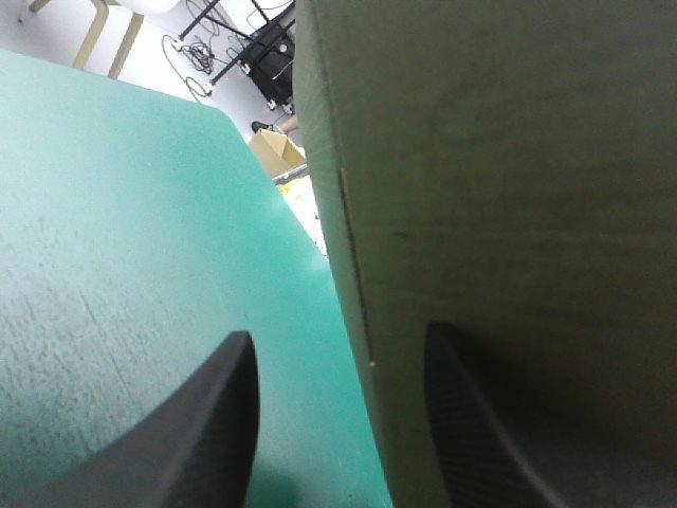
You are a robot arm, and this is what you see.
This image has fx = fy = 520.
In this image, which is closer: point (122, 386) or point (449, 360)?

Point (449, 360).

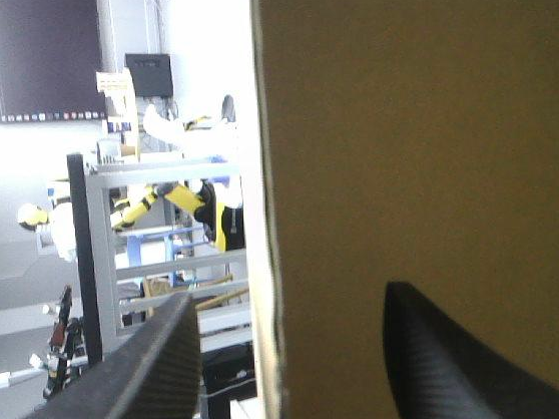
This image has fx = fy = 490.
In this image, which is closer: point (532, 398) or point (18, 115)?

Point (532, 398).

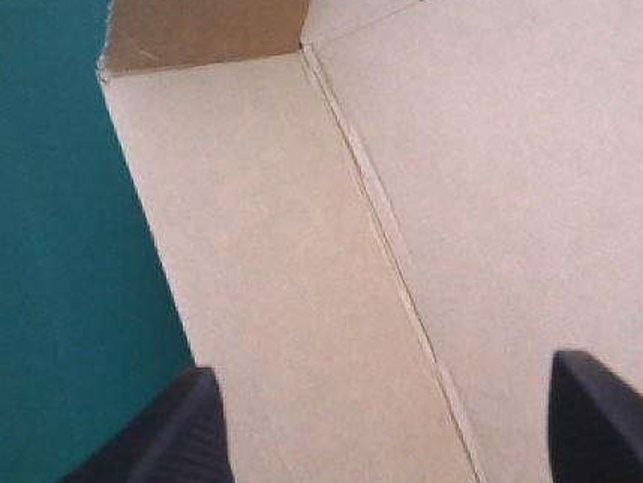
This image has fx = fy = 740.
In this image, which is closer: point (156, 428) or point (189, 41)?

Point (156, 428).

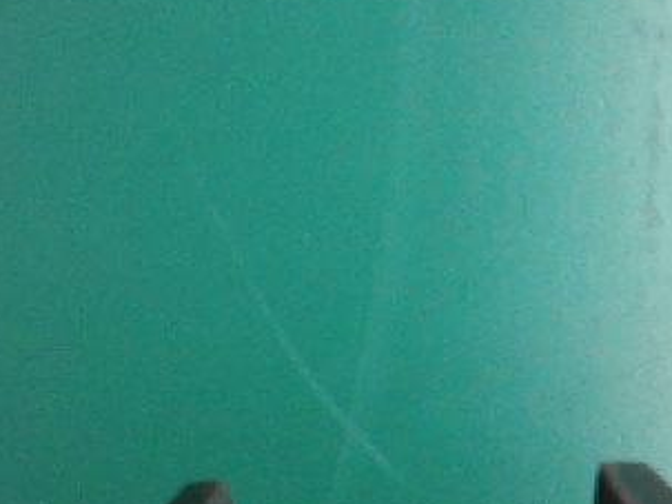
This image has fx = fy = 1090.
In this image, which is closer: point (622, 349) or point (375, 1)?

Point (622, 349).

